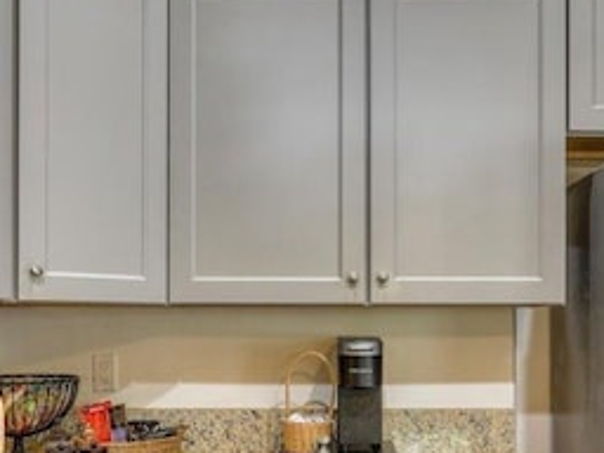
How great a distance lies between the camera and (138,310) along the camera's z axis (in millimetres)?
2203

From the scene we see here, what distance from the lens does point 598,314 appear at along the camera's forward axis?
1707 mm

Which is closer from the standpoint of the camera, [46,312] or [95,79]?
[95,79]

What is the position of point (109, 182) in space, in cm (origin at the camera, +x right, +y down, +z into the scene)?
(-48, -10, 183)

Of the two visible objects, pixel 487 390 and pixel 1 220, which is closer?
pixel 1 220

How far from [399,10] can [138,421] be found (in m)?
1.39

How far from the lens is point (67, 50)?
70.9 inches

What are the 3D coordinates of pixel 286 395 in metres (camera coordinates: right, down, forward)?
(-0.04, 0.51, 2.04)

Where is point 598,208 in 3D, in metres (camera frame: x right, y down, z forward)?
(0.77, -0.04, 1.76)

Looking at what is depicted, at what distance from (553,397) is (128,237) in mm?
1341

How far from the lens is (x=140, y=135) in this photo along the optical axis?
1.88 m

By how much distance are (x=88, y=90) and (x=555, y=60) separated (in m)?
1.20

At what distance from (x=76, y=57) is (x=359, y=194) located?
2.54 ft

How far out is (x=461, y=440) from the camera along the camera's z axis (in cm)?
203

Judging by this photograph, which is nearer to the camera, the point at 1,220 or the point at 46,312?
the point at 1,220

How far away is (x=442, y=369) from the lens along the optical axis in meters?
2.09

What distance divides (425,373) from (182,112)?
1.04 metres

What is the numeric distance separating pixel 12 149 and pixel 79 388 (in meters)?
0.77

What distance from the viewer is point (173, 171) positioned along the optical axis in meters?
1.90

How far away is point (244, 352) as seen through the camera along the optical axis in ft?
7.07

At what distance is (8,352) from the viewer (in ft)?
7.25
